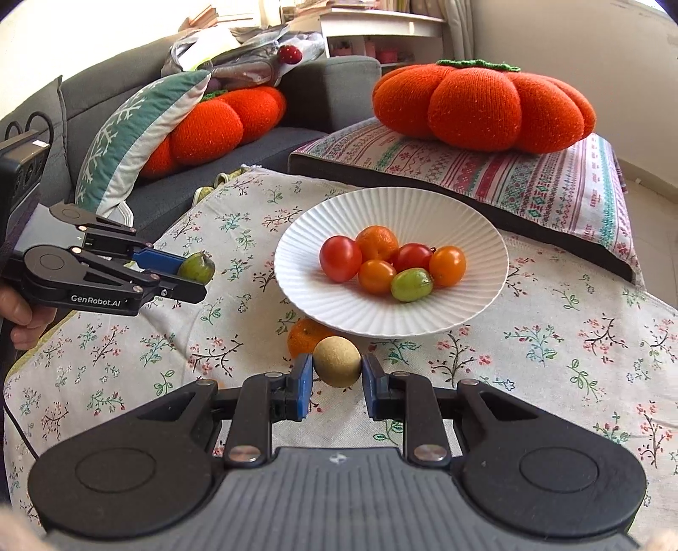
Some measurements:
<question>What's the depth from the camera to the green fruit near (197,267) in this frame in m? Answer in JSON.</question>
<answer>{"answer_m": 0.231}</answer>
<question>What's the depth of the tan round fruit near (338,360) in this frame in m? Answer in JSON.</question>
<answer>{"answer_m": 0.139}</answer>
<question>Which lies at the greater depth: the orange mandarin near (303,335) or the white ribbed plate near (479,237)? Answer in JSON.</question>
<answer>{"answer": "white ribbed plate"}</answer>
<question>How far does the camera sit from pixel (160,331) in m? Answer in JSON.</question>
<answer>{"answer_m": 0.299}</answer>
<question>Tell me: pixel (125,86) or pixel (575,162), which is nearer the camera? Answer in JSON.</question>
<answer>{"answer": "pixel (575,162)"}</answer>
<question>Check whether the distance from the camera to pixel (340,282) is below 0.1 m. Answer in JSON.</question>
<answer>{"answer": false}</answer>
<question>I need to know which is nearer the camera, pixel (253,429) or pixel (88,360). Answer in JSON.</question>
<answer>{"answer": "pixel (253,429)"}</answer>
